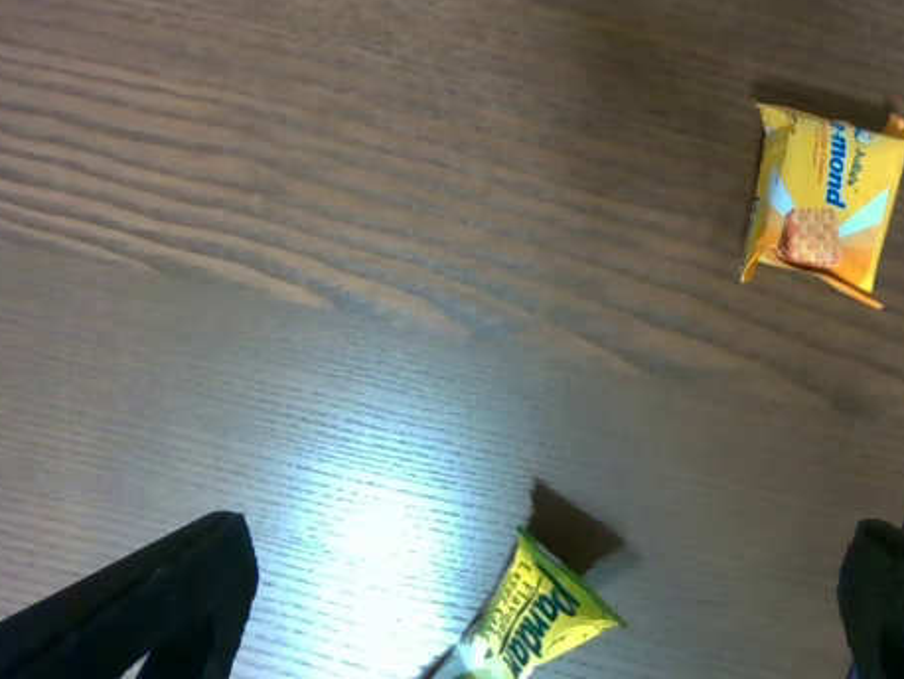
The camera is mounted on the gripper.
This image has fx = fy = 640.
Fingers up or down in cam image for the yellow biscuit packet at (829,168): up
required lateral move for the yellow biscuit packet at (829,168): right
